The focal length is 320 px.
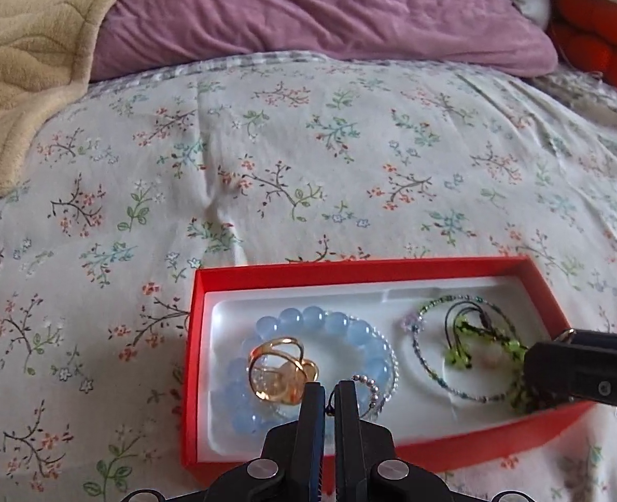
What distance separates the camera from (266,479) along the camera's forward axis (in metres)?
0.069

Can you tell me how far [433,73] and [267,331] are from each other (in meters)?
0.419

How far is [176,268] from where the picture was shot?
238mm

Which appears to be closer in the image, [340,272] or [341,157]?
[340,272]

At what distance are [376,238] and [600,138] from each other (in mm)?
374

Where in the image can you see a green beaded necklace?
(470,349)

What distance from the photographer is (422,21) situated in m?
0.517

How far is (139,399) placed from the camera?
0.174 m

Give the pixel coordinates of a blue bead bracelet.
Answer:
(314,318)

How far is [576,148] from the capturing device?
13.82 inches

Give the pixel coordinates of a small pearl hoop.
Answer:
[368,385]

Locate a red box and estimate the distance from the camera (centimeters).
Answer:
(283, 271), 17.9 centimeters

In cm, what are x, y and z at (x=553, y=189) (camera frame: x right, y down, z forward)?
(24.0, -6.7, 31.7)

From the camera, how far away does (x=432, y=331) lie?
0.176 m

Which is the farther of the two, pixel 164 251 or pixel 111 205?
pixel 111 205

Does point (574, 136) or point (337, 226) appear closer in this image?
point (337, 226)

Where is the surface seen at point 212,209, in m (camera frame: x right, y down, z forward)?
(-0.074, -0.032, 0.284)

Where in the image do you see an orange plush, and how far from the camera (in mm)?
(615,38), 519 mm

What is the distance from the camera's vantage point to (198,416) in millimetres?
134

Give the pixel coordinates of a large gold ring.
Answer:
(278,375)

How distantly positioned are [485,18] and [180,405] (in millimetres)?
719

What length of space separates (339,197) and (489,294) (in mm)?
145

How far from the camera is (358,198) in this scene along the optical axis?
11.62 inches
